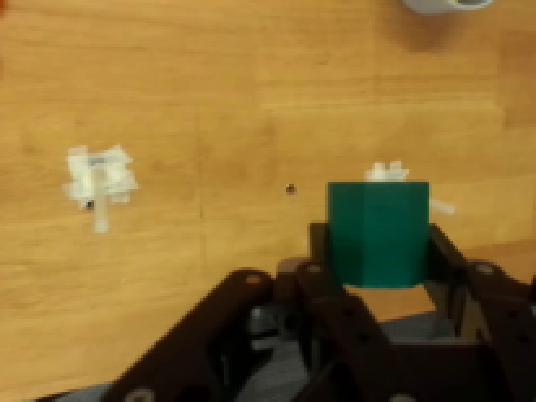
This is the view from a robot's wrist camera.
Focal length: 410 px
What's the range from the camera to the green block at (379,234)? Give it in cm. about 14.5 cm
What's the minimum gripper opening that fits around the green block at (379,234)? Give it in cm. about 3.6 cm
